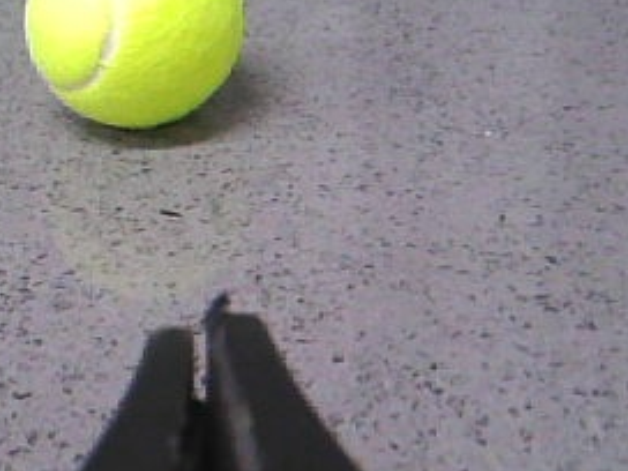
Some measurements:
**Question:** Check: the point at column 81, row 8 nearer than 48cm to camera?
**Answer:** Yes

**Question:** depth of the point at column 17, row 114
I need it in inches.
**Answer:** About 14.1in

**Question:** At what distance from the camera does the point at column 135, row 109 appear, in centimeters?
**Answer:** About 33.0cm

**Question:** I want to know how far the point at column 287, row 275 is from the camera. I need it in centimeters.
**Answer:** About 28.7cm

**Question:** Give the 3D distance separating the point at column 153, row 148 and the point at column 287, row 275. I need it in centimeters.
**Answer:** About 7.6cm

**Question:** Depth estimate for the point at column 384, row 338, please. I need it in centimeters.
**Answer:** About 26.8cm

